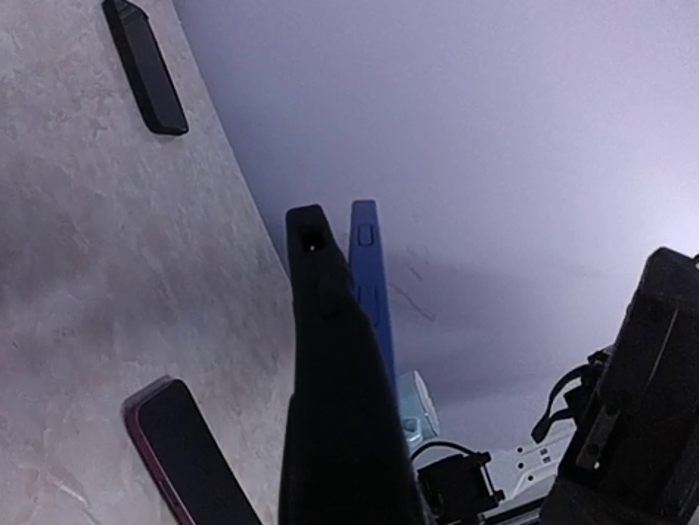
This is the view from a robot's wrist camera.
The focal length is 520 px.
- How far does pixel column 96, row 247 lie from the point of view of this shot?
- 30.0 cm
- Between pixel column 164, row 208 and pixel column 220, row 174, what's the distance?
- 17.6 cm
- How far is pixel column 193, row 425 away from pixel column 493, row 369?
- 55.7 cm
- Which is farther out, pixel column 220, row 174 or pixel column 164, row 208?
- pixel column 220, row 174
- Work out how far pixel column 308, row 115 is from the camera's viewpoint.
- 72.9 cm
